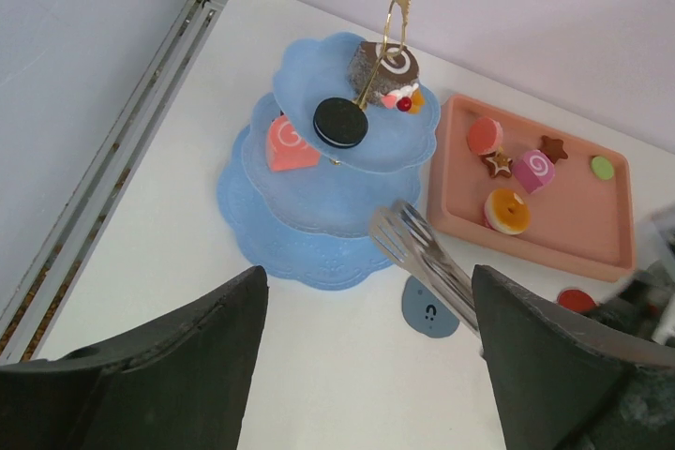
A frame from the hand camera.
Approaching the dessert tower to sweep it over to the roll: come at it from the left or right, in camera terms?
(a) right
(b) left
b

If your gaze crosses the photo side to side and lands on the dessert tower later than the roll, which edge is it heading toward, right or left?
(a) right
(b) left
b

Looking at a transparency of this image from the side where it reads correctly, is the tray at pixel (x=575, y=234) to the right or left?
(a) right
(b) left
a

